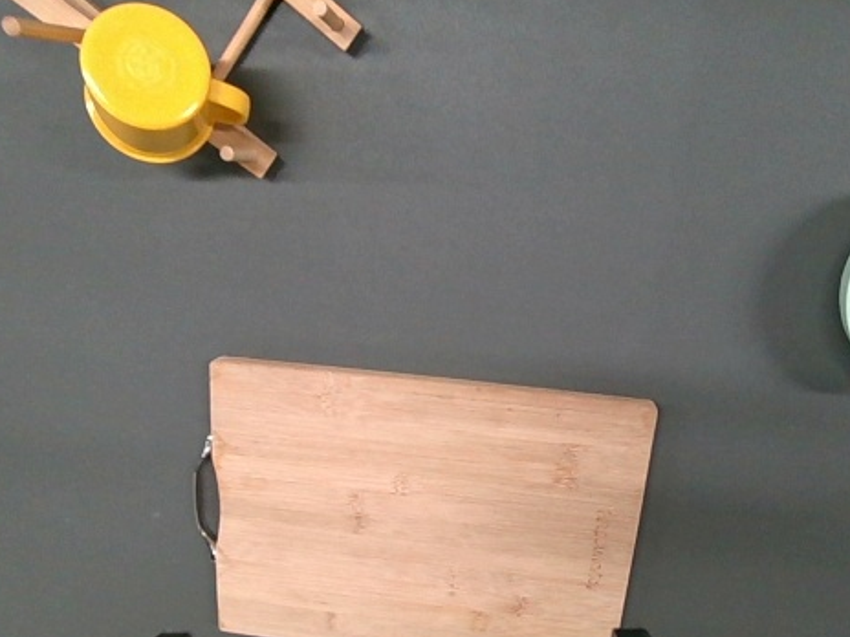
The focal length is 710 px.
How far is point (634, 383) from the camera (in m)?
0.513
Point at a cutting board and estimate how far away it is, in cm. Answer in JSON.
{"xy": [427, 518], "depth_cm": 54.9}
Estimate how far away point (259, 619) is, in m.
0.598
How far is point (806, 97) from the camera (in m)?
0.447
